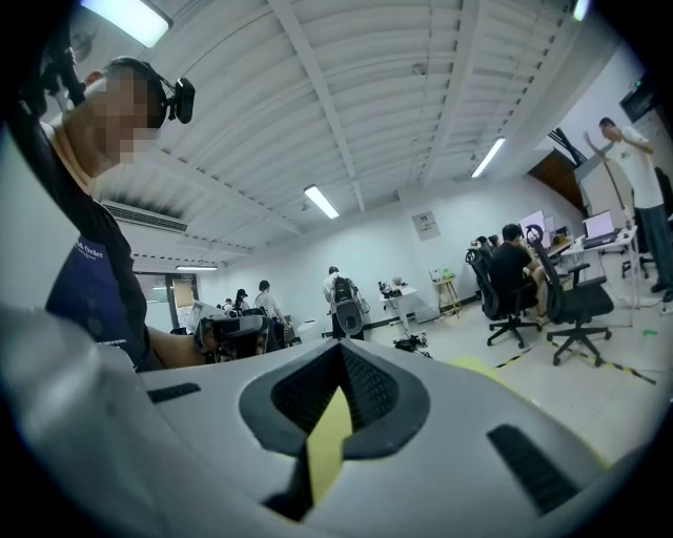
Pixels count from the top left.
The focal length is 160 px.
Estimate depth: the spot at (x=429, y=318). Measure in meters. 2.77 metres.
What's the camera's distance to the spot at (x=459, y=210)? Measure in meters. 3.01 metres.
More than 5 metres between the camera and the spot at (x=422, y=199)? Nope.
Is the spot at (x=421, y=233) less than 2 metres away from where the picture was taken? Nope.
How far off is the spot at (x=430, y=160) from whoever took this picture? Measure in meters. 2.38 metres.
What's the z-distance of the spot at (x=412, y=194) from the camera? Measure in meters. 3.32 metres.
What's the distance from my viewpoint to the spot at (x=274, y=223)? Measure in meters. 3.12 metres.
